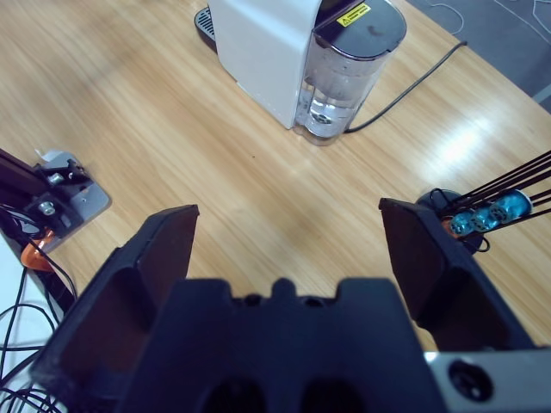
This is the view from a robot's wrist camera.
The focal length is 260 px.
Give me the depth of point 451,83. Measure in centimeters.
about 47.8 cm
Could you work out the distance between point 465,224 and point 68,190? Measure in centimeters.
about 51.5 cm
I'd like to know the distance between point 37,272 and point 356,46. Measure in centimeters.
about 47.6 cm
